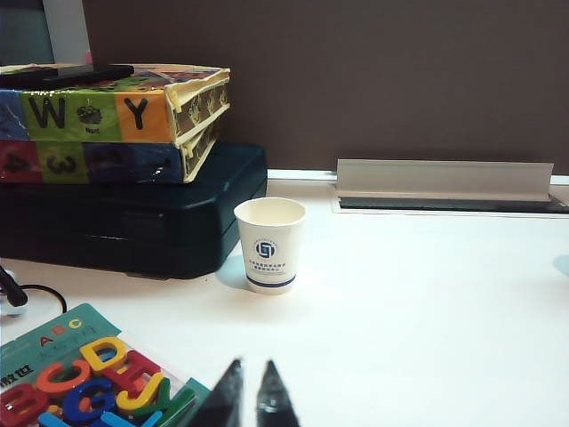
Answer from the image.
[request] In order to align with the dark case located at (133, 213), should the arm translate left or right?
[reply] Confirmed: left.
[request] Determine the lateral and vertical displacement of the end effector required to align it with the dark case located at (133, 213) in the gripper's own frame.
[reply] The gripper should go 158 millimetres left and 123 millimetres down.
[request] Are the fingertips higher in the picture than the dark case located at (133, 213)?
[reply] No.
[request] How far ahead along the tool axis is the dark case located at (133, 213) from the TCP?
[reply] Approximately 301 millimetres.
